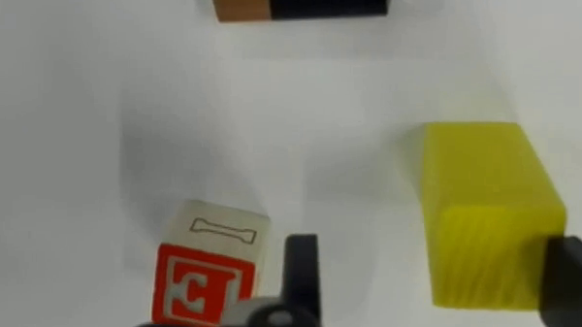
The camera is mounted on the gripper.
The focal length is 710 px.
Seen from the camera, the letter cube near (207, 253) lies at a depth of 20.2 cm.
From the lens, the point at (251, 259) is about 20.2 cm away.
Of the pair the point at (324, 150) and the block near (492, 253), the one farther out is the point at (324, 150).
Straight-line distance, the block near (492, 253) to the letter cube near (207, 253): 8.1 cm.
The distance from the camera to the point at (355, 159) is 21.8 cm.
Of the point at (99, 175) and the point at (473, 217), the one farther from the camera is the point at (99, 175).
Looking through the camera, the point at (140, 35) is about 20.9 cm away.
